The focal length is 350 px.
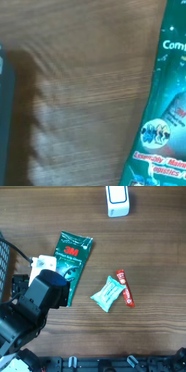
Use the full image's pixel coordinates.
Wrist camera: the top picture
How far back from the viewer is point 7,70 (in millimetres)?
433

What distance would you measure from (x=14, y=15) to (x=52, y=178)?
0.750 ft

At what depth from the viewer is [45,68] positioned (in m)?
0.454

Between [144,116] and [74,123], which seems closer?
[144,116]

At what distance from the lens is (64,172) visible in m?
0.397

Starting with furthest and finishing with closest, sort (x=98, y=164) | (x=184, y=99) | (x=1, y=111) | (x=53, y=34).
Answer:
1. (x=53, y=34)
2. (x=1, y=111)
3. (x=98, y=164)
4. (x=184, y=99)

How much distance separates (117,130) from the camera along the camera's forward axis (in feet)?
1.285

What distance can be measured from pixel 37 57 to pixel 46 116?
0.267 feet

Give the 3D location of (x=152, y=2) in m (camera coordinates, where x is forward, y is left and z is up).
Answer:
(0.434, -0.074, 0.111)

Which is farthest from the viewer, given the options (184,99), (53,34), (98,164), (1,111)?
(53,34)

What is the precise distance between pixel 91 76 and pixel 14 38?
126mm

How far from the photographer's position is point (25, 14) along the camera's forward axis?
1.623 ft

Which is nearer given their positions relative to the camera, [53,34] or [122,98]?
[122,98]

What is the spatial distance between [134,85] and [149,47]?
5.0 cm

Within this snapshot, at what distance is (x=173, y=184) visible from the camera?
329 millimetres

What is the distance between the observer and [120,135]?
0.388 meters

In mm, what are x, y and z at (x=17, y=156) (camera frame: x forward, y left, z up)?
(424, 83, -73)

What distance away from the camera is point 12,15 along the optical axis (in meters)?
0.501

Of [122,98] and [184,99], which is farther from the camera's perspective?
[122,98]

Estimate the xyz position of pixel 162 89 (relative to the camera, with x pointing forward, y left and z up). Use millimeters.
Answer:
(371, -75, 3)

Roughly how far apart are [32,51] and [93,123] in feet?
0.431

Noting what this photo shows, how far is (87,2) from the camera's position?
46.8 centimetres

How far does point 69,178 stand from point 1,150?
0.080 metres
